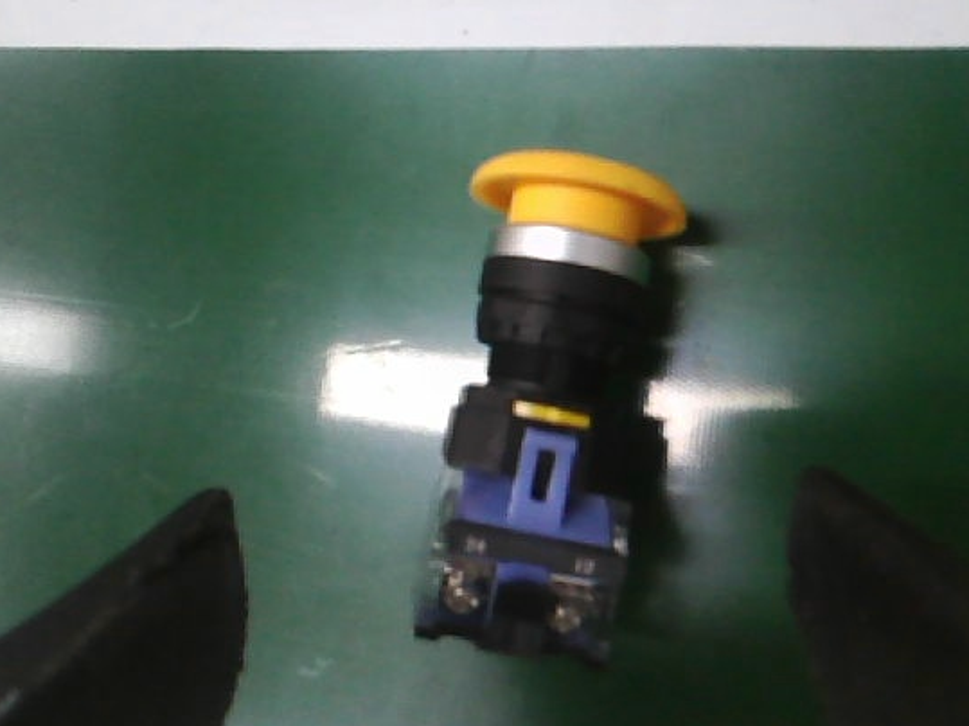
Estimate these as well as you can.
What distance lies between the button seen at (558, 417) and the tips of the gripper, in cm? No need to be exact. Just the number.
3
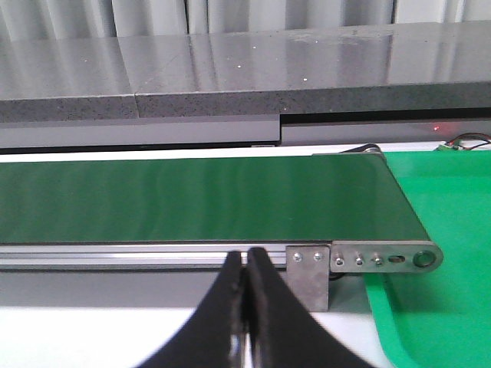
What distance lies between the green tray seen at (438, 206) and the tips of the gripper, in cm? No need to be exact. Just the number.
39
